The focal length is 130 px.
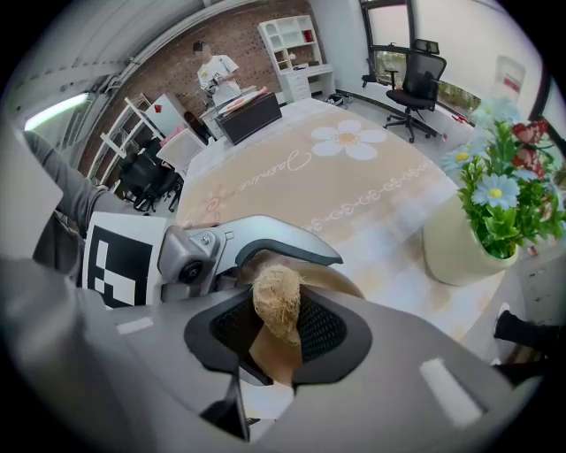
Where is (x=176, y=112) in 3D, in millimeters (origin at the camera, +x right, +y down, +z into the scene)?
(-1973, -2020, 1707)

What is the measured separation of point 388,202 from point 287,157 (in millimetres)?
221

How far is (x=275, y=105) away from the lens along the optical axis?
1.210ft

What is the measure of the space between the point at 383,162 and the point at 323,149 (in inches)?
4.92

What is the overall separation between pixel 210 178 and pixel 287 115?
1.139 feet

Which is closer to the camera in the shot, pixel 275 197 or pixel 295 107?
pixel 275 197

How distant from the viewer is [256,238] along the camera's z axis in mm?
107

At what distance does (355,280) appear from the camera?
14.0 cm

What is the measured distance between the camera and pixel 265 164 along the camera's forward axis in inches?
11.78

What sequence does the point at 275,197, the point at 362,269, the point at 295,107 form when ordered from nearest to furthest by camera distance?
the point at 362,269, the point at 275,197, the point at 295,107

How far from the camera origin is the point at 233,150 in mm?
391

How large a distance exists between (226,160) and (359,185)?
0.365 meters

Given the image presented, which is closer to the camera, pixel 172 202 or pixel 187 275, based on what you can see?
pixel 187 275

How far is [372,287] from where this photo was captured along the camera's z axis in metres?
0.129

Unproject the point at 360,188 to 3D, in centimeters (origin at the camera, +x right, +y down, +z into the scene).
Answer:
(12.8, -5.2, 19.5)

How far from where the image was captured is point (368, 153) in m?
0.222

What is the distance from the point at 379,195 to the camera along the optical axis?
17.8 centimetres

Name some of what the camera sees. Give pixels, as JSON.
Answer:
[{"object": "straw-coloured fibre scrubber", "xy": [276, 301]}]
